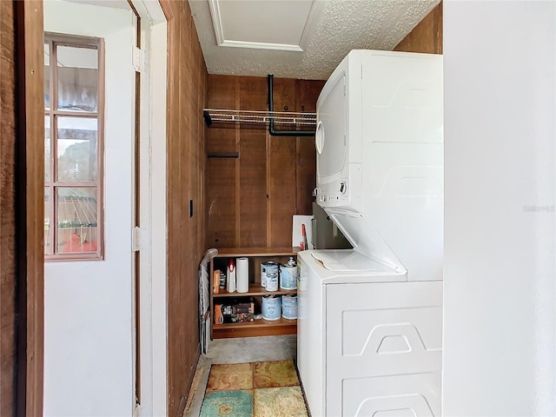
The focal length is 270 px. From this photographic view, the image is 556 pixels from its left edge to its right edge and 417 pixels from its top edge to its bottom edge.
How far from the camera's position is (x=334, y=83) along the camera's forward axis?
1.55 m

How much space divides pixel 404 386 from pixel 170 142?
1.70m

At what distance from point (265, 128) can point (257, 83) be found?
0.45 meters

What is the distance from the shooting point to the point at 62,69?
132 centimetres

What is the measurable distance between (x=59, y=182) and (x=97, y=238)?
337 millimetres

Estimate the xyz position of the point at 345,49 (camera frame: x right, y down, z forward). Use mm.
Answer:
(542, -1276, 2158)

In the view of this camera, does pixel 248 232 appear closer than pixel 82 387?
No

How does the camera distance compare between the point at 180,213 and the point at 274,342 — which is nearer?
the point at 180,213

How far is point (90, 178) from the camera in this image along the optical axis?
1.32 metres

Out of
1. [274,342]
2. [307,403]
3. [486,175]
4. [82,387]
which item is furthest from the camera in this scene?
[274,342]

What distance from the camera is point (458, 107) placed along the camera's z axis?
0.50m

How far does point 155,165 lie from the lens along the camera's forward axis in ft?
4.26

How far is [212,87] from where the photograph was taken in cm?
265

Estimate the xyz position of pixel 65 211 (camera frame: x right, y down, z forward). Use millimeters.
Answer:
(-1057, 15, 1334)

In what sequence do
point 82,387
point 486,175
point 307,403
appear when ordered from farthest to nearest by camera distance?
point 307,403, point 82,387, point 486,175

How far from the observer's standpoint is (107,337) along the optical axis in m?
1.27

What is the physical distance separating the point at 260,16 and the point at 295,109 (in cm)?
101

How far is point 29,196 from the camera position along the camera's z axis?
45 centimetres

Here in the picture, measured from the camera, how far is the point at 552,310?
1.18ft

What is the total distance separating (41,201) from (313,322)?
1.36 m

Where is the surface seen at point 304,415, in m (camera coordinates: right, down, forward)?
(0.16, 1.24, 1.61)

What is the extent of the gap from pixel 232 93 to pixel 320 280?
2122mm
